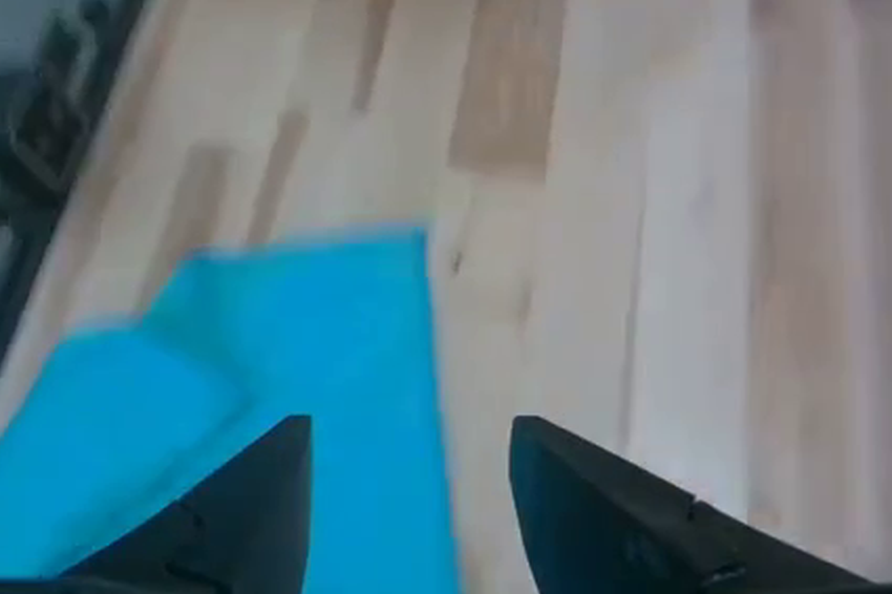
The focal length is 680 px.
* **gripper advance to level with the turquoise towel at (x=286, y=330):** 18.2 cm.
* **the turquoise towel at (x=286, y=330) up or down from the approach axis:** Down.
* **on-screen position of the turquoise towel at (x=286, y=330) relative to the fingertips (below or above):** Above.
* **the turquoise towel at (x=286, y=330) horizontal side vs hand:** Left.
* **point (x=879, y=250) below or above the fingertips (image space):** Above.
